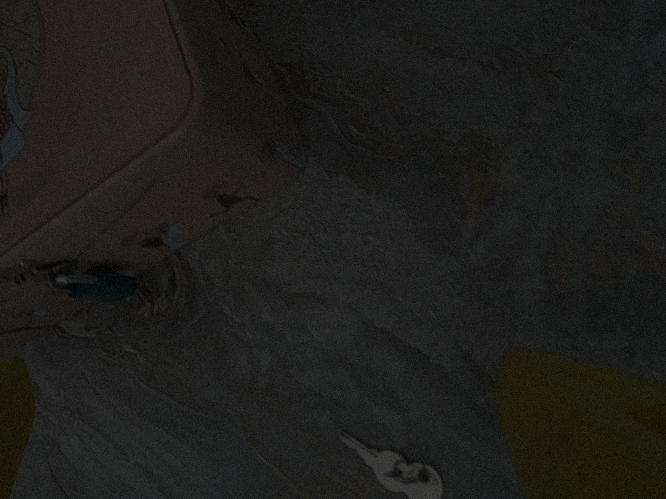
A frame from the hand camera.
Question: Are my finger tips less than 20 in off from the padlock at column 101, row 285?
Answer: yes

